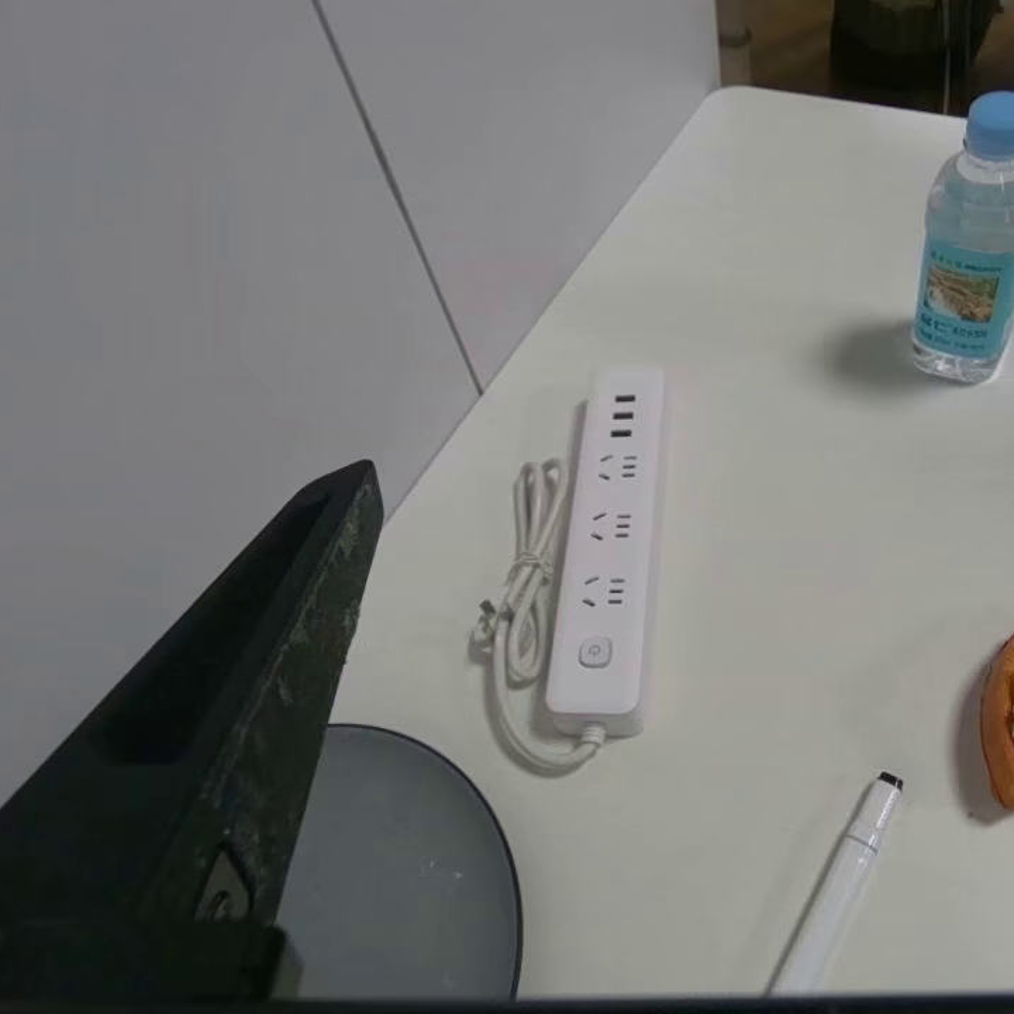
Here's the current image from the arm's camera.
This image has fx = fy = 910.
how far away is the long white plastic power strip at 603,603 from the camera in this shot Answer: Maybe 48.4 centimeters.
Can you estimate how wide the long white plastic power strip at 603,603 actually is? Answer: Close to 5.0 centimeters.
